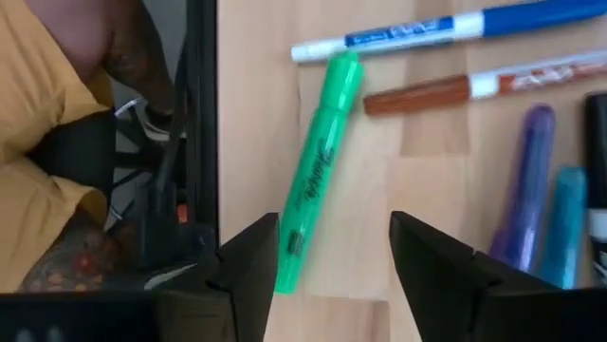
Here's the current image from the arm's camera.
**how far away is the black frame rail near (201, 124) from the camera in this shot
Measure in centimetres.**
18

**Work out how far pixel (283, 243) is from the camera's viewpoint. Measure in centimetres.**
15

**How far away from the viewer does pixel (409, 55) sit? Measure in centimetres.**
15

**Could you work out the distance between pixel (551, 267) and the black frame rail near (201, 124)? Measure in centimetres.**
18

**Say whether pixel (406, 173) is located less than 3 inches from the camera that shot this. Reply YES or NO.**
NO

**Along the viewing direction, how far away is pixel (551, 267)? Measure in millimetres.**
122

